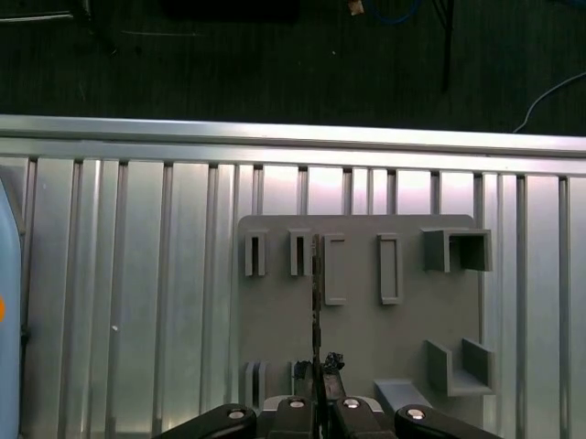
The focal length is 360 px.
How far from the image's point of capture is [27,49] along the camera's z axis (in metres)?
1.145

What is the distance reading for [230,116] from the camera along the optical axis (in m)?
1.121

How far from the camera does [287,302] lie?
0.308 meters

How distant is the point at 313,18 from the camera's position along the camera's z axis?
1.146 metres

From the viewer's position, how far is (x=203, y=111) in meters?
1.123

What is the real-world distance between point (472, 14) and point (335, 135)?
1190mm

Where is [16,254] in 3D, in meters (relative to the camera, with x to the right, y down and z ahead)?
(-0.216, 0.024, 0.282)

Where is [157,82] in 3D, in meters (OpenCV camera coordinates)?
(-0.419, -0.445, 1.130)

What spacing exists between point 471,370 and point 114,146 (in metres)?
0.356

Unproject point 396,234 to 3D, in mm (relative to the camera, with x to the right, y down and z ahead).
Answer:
(87, 8, 302)

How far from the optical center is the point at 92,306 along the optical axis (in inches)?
12.18

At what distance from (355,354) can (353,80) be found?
101.1cm

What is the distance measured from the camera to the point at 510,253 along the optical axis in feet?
1.055

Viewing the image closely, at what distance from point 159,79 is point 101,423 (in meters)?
1.066

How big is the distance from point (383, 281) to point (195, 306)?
0.527 feet

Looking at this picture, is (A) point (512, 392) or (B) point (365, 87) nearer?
(A) point (512, 392)

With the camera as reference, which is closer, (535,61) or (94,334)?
(94,334)

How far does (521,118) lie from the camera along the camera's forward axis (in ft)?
3.796

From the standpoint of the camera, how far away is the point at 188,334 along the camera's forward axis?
12.22 inches

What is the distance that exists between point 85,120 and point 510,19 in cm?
138.2

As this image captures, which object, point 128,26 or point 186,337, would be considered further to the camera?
point 128,26
